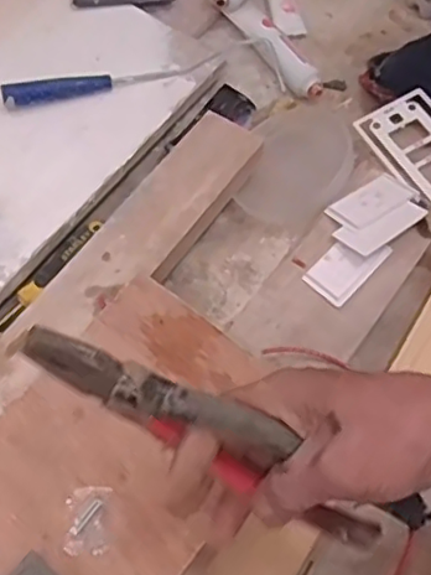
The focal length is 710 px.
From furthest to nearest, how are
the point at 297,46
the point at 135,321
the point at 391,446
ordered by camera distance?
the point at 297,46 → the point at 135,321 → the point at 391,446

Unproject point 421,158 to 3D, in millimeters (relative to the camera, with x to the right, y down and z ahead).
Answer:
(191, -121, 667)

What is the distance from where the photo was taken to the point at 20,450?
1.668 ft

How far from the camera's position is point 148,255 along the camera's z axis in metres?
0.600

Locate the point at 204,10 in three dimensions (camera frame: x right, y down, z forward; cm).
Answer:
(-1.1, -32.0, 79.1)

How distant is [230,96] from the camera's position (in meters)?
0.750

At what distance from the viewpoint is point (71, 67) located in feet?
2.339

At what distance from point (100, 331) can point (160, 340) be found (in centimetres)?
4.6

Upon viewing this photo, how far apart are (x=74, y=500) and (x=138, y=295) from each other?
160mm

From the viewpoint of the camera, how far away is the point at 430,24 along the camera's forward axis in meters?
0.835

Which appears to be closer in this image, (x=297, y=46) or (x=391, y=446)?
(x=391, y=446)

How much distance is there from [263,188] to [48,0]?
0.336m

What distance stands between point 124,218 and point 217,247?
0.342ft

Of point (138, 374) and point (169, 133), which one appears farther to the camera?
point (169, 133)

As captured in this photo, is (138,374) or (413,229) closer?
(138,374)

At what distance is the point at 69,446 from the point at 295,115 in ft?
1.272

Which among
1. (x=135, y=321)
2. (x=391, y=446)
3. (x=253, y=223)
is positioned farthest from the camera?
(x=253, y=223)

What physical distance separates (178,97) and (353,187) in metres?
0.200

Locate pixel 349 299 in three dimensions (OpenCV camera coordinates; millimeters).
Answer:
(111, 9, 606)

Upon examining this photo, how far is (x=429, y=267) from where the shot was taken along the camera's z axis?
68.8 cm

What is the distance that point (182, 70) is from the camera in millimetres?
724

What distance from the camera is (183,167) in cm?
64.1

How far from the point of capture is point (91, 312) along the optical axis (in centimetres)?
57.8
